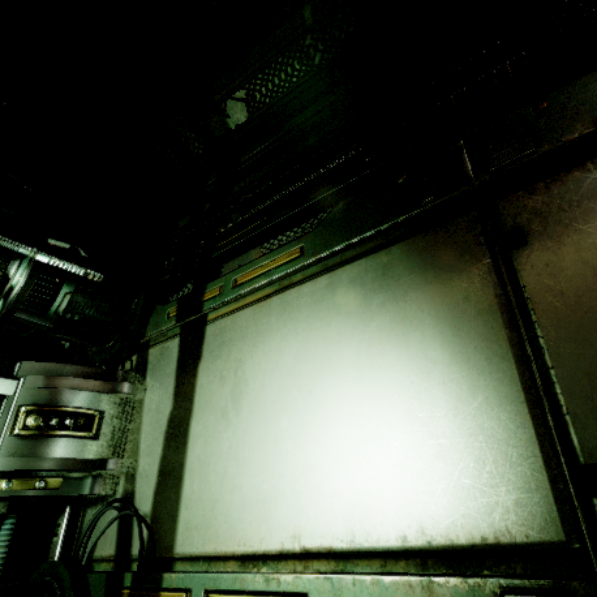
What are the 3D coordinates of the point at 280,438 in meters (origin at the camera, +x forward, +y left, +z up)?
(2.27, 0.08, -0.71)

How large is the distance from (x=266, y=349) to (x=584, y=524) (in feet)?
5.62

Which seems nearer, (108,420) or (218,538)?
(218,538)

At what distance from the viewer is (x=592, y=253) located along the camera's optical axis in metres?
1.50

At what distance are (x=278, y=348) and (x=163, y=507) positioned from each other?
3.86 ft

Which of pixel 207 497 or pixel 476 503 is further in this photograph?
pixel 207 497

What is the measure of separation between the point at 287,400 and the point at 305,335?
36 centimetres

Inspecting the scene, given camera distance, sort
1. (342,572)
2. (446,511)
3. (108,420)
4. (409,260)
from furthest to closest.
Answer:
(108,420)
(409,260)
(342,572)
(446,511)

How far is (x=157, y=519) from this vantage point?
272 centimetres

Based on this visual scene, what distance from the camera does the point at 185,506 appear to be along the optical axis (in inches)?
102

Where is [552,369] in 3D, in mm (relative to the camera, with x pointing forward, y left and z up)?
(1488, -936, -259)

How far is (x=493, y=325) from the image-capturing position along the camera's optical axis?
1683 millimetres

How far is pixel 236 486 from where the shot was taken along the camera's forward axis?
7.77ft

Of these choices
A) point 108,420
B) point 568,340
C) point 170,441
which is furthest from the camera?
point 108,420

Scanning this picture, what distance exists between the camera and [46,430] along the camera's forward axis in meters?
2.90

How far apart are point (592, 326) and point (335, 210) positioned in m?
1.51

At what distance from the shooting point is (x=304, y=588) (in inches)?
73.2

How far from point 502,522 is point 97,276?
9.40 feet

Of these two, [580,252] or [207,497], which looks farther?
[207,497]

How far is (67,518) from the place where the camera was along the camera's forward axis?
3.18 m

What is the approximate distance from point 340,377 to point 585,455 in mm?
1077

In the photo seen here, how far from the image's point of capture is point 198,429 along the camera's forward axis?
9.00 feet

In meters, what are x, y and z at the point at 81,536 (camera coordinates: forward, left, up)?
(3.15, 1.43, -1.57)
